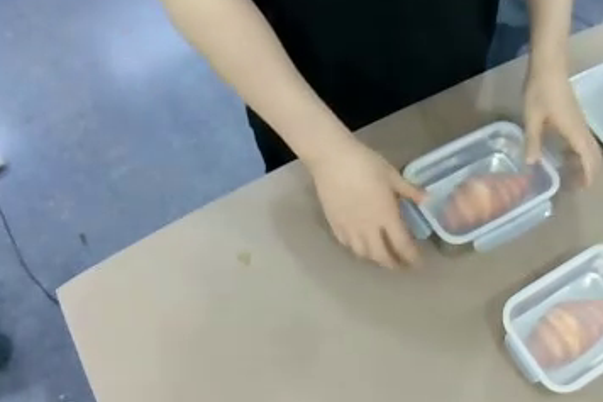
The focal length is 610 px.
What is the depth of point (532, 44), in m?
0.766
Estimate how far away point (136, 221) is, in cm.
181.8
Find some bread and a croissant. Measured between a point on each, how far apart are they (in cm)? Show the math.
Bread: at (573, 324), depth ~ 72.2 cm
Croissant: at (483, 197), depth ~ 78.5 cm
Difference across the image ~ 19.0 cm
Depth difference = 78.5 - 72.2 = 6.3 cm
Straight-line distance = sqrt(difference across the image**2 + depth difference**2) = sqrt(19.0**2 + 6.3**2) = 20.0 cm
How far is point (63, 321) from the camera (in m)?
1.708
